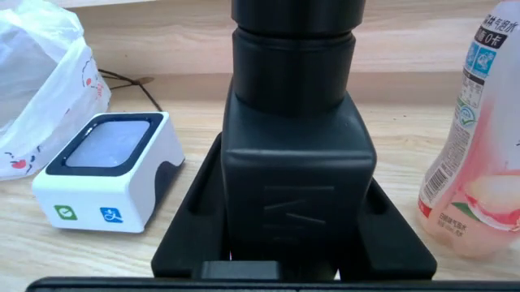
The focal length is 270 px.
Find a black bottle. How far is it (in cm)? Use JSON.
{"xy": [298, 152], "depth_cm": 5.9}
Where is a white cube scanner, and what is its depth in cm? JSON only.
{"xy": [101, 185], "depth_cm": 21.7}
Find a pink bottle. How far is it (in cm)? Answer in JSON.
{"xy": [470, 189], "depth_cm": 16.6}
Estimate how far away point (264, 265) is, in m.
0.061
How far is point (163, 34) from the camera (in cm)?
54.7
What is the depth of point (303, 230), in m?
0.071
